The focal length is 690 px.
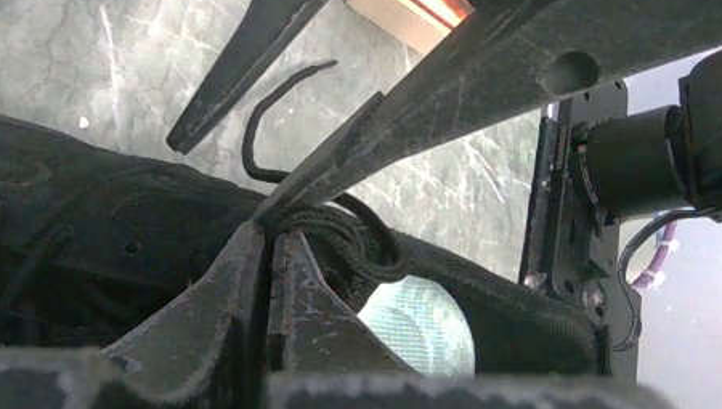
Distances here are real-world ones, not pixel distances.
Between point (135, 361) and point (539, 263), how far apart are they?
0.358m

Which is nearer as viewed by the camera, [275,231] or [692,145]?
[275,231]

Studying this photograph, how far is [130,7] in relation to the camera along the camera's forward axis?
9.96 inches

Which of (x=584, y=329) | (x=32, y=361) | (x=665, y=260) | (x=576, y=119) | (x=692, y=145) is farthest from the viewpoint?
(x=665, y=260)

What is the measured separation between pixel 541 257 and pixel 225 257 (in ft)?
1.049

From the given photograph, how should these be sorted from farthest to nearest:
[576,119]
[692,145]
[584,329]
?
[576,119]
[692,145]
[584,329]

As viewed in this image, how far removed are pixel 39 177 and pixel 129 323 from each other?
0.137 ft

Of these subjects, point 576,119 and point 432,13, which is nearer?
point 432,13

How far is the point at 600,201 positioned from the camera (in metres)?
0.444

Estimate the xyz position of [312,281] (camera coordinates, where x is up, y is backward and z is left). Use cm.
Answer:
(-1.2, -11.1, 0.8)

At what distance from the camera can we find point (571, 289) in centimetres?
41.7

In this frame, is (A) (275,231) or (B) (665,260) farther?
(B) (665,260)

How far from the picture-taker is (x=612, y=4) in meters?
0.106

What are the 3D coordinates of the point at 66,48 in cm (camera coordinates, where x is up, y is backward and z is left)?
(5.4, -23.2, 10.3)

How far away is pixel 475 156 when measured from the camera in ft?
1.291

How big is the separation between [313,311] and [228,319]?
12 mm

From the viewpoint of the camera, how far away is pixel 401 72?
362mm

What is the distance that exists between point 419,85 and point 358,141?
17 mm

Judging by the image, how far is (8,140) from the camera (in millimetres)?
168

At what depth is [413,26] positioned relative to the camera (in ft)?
1.160

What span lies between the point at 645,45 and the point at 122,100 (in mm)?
188

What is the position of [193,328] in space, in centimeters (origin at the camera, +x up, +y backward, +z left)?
(-1.6, -9.0, 2.2)

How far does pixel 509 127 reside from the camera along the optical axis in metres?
0.423
